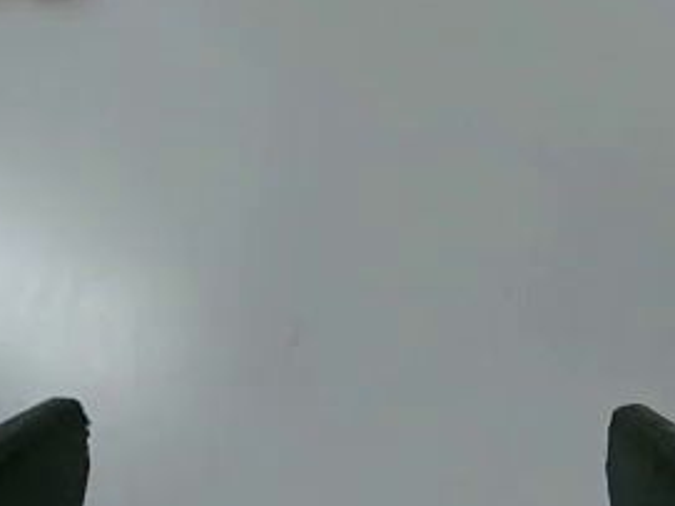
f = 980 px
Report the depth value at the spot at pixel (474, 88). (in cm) 44.6 centimeters.
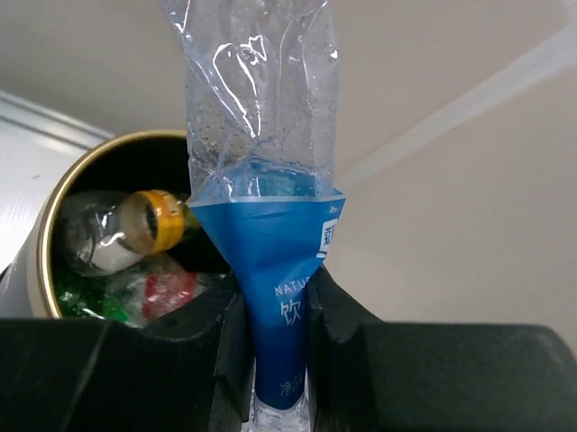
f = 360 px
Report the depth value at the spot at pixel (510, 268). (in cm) 51.2 centimeters.
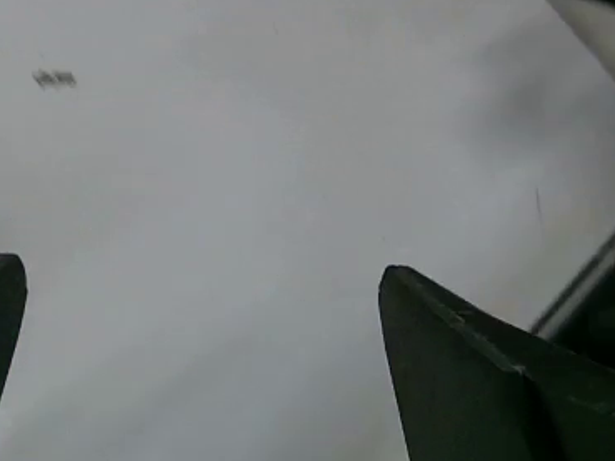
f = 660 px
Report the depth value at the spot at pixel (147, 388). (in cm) 43.5 centimeters.
